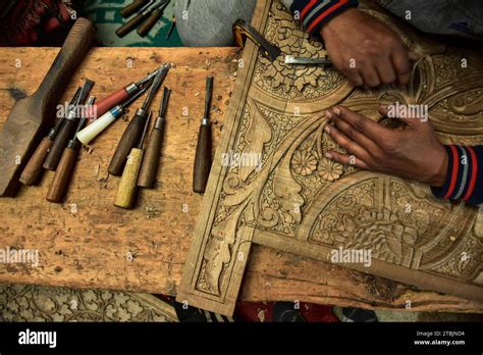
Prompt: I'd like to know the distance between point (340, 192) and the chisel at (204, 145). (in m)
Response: 0.216 m

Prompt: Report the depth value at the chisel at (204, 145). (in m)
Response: 0.878 m

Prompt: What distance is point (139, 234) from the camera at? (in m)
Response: 0.885 m

